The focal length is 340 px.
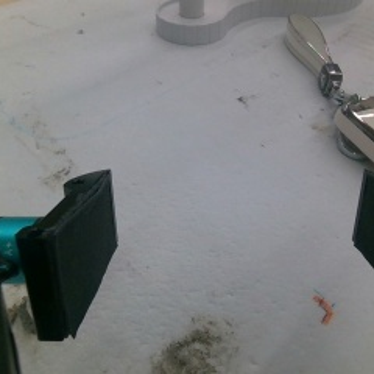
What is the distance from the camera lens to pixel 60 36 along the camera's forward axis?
278 mm

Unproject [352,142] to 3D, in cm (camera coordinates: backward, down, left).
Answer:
(-18.1, -2.5, -9.2)

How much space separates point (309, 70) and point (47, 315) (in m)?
0.234

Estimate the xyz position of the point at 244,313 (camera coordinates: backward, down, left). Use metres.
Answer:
(-0.131, 0.050, -0.022)

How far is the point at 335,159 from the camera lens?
0.601 ft

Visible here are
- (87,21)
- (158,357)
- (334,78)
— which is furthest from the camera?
(87,21)

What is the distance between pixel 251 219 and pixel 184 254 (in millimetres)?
37

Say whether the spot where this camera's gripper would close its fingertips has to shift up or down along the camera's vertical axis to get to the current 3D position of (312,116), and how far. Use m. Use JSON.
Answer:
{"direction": "up", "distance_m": 0.052}

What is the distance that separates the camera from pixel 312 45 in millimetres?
234

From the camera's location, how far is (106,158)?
188mm

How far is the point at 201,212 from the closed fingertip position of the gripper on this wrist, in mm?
50

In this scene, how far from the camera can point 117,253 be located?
0.150m

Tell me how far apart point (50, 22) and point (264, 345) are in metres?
0.300

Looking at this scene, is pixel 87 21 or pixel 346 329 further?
pixel 87 21

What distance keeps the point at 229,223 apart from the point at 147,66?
147 mm

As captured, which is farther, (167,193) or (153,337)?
(167,193)

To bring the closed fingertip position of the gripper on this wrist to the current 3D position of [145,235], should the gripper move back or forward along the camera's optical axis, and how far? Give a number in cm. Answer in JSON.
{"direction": "forward", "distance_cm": 4.2}

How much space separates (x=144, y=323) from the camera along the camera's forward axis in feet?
0.425

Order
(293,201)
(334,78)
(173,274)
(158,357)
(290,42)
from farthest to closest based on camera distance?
(290,42) > (334,78) > (293,201) > (173,274) > (158,357)

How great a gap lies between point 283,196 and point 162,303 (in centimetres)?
7.8

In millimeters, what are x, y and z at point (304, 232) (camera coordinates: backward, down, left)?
(-153, 21, -55)

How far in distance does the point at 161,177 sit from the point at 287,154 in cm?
7.1

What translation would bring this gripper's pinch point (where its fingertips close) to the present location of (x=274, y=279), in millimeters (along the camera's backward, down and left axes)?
(-26, 31, -21)

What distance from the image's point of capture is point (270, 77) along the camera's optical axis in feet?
0.775

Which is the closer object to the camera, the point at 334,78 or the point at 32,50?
the point at 334,78

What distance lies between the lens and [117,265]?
145mm

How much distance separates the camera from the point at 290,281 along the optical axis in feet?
0.455
